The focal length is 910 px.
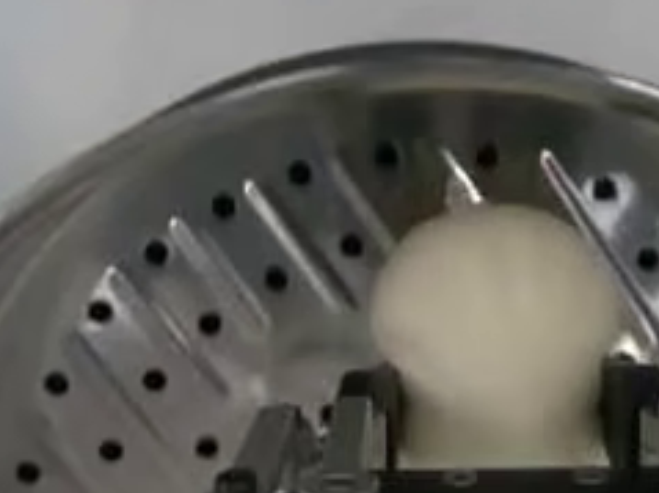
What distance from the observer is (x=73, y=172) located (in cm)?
18.1

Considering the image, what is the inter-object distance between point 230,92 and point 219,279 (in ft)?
0.299

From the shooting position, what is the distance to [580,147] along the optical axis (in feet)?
0.819

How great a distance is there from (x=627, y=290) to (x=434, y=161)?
0.069m

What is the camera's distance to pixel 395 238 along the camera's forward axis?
0.259m

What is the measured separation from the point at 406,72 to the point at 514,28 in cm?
22.9

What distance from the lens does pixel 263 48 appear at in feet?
1.304

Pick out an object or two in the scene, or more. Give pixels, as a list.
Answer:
- bun (486,323)

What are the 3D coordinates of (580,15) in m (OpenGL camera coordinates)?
(0.112, 0.103, -0.390)

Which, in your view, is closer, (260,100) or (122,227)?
(260,100)

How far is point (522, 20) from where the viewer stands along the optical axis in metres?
0.391

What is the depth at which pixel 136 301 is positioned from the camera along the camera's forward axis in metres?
0.265

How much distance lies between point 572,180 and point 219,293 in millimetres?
105

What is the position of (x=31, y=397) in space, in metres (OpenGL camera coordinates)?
(-0.082, -0.042, -0.273)

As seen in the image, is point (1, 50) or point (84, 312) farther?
point (1, 50)

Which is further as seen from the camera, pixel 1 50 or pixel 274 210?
pixel 1 50

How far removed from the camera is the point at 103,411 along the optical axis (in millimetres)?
274

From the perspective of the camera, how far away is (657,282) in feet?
0.849
